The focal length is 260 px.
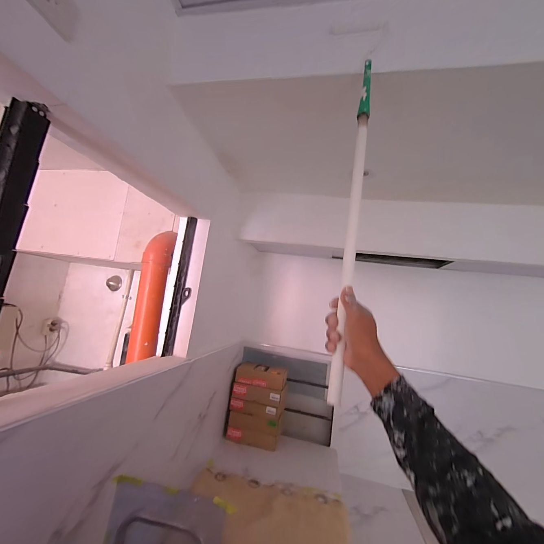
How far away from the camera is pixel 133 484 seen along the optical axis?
1.798ft

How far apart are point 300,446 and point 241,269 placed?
3.558ft

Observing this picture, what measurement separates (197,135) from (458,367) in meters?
1.92

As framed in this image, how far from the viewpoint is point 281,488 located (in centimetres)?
109.9

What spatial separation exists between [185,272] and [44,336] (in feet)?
5.89

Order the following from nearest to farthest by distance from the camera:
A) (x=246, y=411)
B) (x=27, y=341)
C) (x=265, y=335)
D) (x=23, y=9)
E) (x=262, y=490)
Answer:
(x=23, y=9)
(x=262, y=490)
(x=246, y=411)
(x=265, y=335)
(x=27, y=341)

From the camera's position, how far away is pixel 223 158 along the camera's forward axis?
101.4 centimetres

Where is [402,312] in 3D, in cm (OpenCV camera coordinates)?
(94.1, 29.0, 186.2)

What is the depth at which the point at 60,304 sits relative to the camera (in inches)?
83.04

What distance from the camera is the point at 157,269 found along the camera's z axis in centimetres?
114.1

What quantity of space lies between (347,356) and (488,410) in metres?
1.66

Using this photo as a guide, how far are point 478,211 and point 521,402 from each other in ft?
3.55

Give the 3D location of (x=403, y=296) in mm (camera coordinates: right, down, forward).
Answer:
(945, 177, 1847)

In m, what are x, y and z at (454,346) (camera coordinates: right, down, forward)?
(1.152, 0.470, 1.627)

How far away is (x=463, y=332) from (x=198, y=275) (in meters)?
1.61

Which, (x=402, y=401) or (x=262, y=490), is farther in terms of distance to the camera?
(x=262, y=490)

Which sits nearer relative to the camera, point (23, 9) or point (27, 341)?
point (23, 9)

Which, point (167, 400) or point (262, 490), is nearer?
point (167, 400)

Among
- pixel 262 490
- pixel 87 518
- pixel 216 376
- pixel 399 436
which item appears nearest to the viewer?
pixel 399 436

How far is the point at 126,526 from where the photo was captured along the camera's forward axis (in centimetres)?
53.3

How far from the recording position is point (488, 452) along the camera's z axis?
4.687 ft

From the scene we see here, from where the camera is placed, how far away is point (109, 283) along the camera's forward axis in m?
2.02

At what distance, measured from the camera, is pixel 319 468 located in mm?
1331
